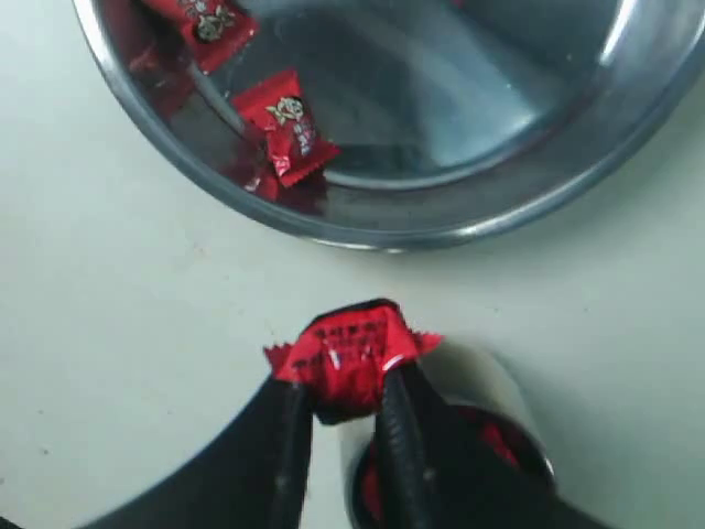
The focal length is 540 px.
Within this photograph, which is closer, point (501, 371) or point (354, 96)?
point (501, 371)

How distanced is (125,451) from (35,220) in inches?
4.39

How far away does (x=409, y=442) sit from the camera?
0.080 metres

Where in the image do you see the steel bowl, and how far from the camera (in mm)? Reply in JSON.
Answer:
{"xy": [442, 226], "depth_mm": 198}

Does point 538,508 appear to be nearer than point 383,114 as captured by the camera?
Yes

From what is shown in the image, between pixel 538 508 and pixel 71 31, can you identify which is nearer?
pixel 538 508

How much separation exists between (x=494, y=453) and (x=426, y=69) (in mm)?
179

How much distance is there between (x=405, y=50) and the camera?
22.4 cm

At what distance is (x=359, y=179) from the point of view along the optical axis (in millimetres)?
227

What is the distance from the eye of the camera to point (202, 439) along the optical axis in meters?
0.249

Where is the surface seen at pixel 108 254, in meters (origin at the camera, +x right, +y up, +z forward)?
(-0.106, -0.005, 0.239)

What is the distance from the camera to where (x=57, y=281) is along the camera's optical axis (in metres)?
0.242

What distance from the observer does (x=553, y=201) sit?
0.195 meters

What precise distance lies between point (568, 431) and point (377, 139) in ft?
0.497

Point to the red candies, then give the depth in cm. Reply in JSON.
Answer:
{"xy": [289, 122], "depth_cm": 21.4}

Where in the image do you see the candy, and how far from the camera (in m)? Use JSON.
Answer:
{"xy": [350, 355], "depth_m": 0.098}

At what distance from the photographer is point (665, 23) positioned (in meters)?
0.197

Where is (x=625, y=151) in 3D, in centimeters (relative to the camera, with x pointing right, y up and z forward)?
(9.6, 3.2, 19.1)

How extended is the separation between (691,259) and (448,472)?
0.671ft

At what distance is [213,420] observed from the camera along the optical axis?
247 millimetres
